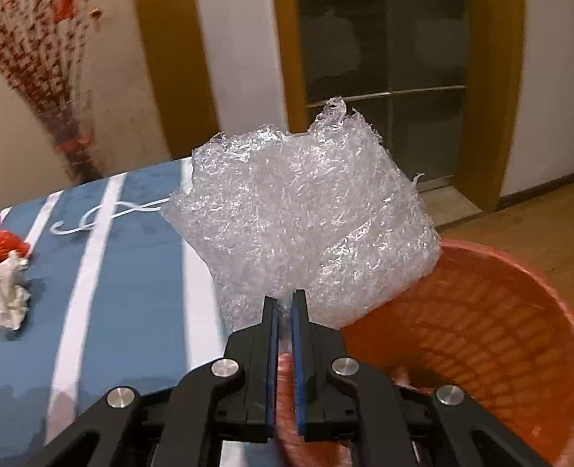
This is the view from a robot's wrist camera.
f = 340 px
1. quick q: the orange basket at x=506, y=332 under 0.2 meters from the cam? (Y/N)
N
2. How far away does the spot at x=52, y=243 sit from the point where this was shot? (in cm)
37.8
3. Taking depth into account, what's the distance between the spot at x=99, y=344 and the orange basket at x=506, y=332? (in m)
0.408
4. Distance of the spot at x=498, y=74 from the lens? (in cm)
109.5
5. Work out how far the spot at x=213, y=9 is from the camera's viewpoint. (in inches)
28.2
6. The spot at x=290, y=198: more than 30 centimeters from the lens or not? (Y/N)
N
